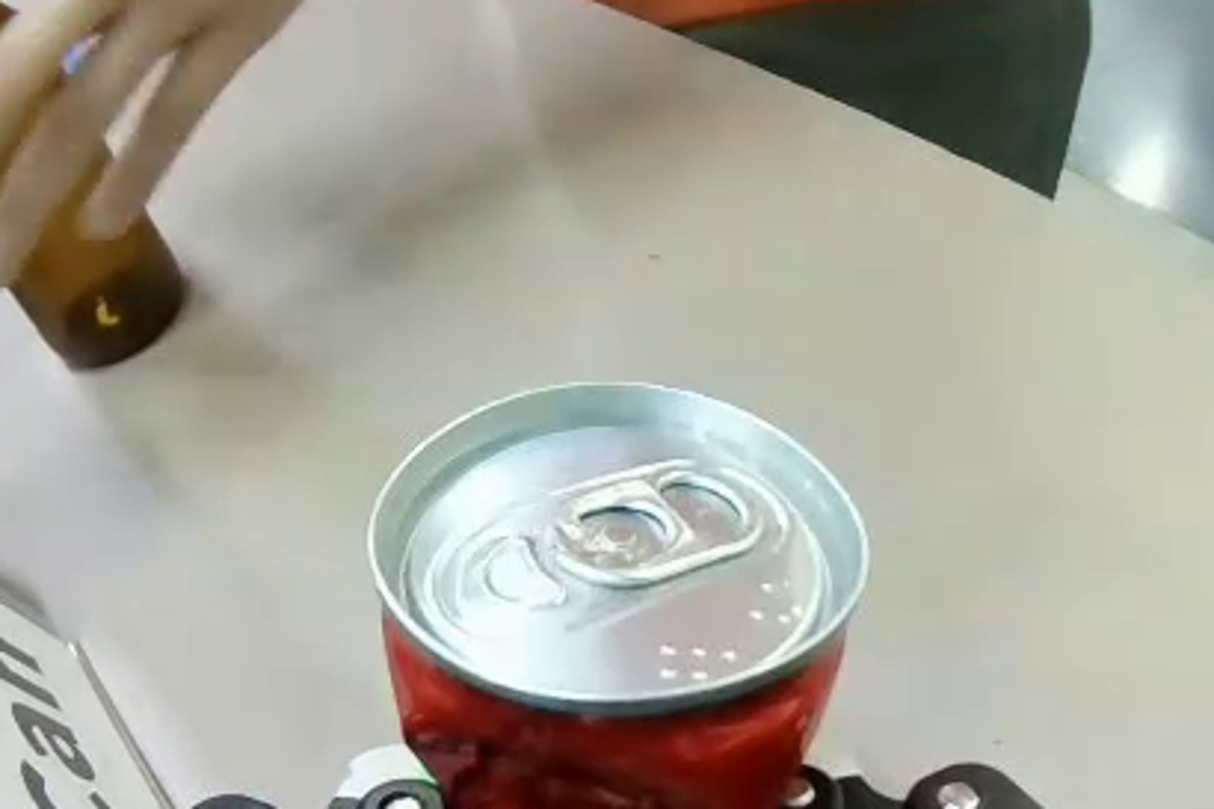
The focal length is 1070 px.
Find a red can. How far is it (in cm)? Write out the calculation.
Pixel: (620, 573)
Opposite edges: (406, 743), (832, 670)
Apparent span = √((832 − 406)² + (743 − 670)²) = 432 px
Physical span ≈ 4.8 cm
Distance = focal length × physical span ÷ apparent span = 1070 × 4.8 ÷ 432 = 11.9 cm
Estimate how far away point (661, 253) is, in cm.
32.1
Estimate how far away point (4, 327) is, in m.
0.38
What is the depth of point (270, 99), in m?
0.44
